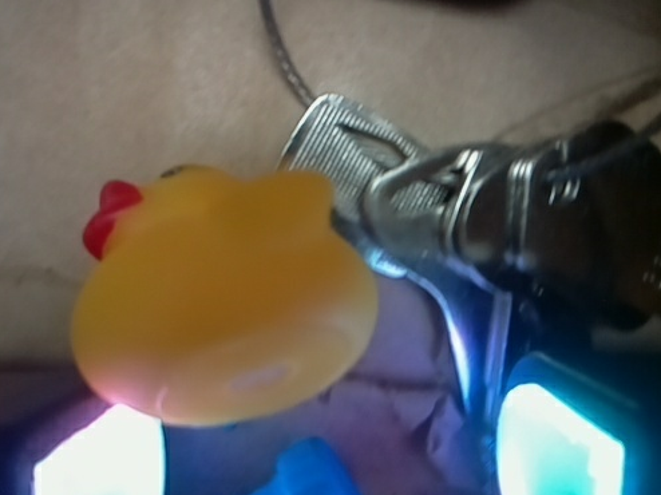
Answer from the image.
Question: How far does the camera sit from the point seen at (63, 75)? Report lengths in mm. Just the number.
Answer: 60

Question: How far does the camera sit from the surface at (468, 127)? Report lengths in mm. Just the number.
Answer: 68

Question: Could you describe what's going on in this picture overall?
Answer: A close-up, slightly blurry view shows a yellow rubber duck with a red beak beside a shiny metal tool-like object. The background is a plain tan surface with a darker, purplish area below it. Two bright, glowing bluish-white shapes and a blue rounded tip sit along the bottom edge.

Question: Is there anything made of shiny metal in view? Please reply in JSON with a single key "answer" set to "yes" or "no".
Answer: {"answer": "yes"}

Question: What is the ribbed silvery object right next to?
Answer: It is right next to the yellow rubber duck.

